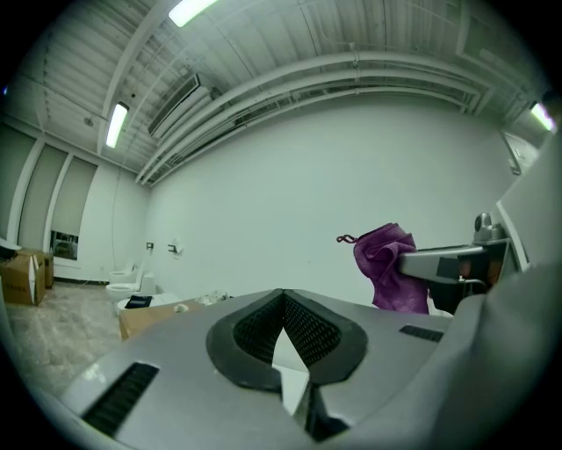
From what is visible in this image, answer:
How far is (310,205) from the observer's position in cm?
93.8

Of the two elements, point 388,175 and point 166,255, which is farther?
point 166,255

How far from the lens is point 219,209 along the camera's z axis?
1292 millimetres

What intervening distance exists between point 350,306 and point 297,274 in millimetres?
856

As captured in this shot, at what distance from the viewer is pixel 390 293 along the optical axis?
0.129 m

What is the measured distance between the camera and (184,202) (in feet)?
5.295

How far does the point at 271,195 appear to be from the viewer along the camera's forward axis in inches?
42.42

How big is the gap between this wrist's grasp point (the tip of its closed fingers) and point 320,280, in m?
0.806

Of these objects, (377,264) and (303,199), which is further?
(303,199)

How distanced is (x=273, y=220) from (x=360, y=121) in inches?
46.29

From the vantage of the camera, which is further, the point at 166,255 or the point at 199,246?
the point at 166,255

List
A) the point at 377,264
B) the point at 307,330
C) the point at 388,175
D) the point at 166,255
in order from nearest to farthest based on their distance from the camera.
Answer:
1. the point at 307,330
2. the point at 377,264
3. the point at 388,175
4. the point at 166,255

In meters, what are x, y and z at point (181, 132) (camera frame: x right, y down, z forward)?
(-1.293, -1.189, 1.263)

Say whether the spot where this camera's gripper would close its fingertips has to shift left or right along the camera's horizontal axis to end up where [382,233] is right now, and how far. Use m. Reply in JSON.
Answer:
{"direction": "right", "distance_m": 0.120}

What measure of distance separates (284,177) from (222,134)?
123.8 cm

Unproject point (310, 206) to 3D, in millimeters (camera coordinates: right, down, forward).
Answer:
(206, -132, 937)

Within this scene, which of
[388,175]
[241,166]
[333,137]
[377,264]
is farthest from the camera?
[241,166]

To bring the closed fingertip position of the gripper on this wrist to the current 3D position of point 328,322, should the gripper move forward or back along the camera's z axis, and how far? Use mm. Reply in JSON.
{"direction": "back", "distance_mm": 51}

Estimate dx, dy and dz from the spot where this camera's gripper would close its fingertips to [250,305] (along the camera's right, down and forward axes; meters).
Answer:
(-0.028, 0.000, -0.032)

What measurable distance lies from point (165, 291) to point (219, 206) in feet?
5.277

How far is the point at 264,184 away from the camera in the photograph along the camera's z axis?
113.0 centimetres

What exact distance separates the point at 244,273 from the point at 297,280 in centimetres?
44.3

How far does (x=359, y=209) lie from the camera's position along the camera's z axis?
31.59 inches

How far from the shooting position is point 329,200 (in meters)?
0.890

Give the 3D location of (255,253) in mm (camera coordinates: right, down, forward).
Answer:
(-204, 231, 1028)

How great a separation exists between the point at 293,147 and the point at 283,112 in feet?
1.998

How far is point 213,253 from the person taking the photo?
1.205 meters
